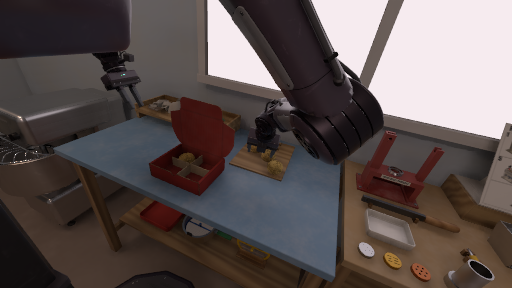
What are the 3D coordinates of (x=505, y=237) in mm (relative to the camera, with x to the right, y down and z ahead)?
(782, 293, 616)

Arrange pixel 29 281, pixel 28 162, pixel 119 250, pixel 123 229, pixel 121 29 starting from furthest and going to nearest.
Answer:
pixel 123 229, pixel 119 250, pixel 28 162, pixel 29 281, pixel 121 29

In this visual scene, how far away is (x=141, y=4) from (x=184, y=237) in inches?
52.80

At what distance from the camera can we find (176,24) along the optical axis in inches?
41.65

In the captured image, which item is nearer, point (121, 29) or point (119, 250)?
point (121, 29)

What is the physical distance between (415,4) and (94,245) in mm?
2029

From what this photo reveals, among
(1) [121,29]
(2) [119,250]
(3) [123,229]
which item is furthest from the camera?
(3) [123,229]

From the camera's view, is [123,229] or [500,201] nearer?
[500,201]

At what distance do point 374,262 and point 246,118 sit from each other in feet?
2.82

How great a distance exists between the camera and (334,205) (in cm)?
72.7

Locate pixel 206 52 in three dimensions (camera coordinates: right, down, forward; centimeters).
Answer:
(-26.1, -48.2, 103.6)

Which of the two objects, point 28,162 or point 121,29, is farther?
point 28,162

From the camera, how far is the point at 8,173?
102.6cm

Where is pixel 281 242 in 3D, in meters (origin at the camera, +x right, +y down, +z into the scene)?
(0.075, 0.289, 0.576)

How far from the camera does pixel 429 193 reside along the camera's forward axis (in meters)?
0.85

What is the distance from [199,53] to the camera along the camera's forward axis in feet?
3.40

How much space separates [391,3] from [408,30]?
0.386ft

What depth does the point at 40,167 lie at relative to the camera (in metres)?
1.08

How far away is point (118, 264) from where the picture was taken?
1.18 m

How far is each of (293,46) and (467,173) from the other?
1126mm

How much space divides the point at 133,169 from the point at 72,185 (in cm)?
91.8

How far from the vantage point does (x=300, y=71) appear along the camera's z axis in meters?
0.19

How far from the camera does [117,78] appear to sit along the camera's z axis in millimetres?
687
